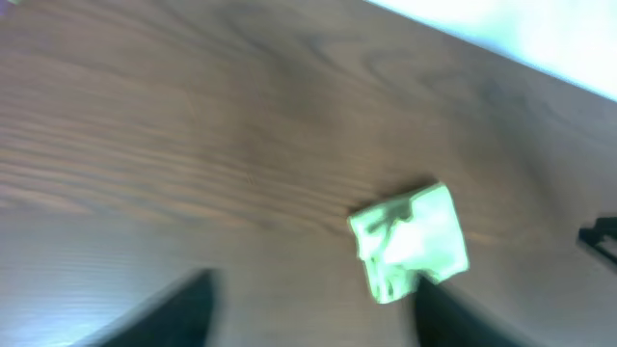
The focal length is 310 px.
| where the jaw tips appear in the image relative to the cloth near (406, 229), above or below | Below. |
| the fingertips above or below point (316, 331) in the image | Above. |
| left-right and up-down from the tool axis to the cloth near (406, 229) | Right: 126 mm, down: 174 mm. |
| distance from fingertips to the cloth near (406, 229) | 341 mm. |
